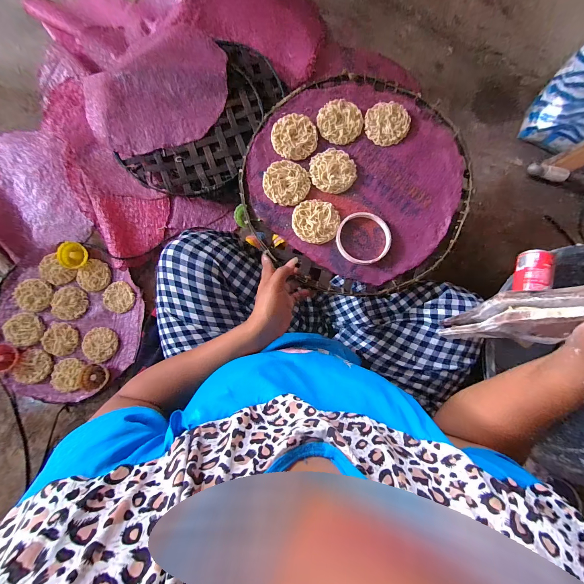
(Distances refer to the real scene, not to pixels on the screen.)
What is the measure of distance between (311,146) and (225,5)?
555mm

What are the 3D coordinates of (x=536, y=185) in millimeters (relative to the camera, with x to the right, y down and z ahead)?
(631, -275, 679)

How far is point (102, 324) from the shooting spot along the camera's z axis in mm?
622

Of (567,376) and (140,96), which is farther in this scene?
(140,96)

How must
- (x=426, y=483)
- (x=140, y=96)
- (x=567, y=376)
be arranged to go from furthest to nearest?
(x=140, y=96)
(x=567, y=376)
(x=426, y=483)

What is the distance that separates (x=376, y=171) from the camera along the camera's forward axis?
0.461m

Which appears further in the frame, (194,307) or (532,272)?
(194,307)

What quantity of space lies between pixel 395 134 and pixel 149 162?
1.765 feet

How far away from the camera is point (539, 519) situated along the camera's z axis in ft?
0.606

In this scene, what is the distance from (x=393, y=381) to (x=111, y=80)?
0.891 m

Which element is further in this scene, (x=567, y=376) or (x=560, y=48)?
(x=560, y=48)

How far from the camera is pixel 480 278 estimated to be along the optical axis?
0.656m

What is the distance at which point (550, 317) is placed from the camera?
10.12 inches

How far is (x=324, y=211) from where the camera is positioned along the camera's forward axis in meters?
0.438

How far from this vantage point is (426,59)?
0.706 m

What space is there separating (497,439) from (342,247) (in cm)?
31.5

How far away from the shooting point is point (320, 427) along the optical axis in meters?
0.226

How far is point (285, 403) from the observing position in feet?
0.842

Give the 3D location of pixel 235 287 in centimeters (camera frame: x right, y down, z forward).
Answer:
(-9.9, -0.8, 46.1)

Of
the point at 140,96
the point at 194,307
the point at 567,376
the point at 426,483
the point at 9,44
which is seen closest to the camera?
the point at 426,483

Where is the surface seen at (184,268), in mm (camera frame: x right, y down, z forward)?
(-178, -40, 436)

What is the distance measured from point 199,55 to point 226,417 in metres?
0.796

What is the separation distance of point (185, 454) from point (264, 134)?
46.6 centimetres
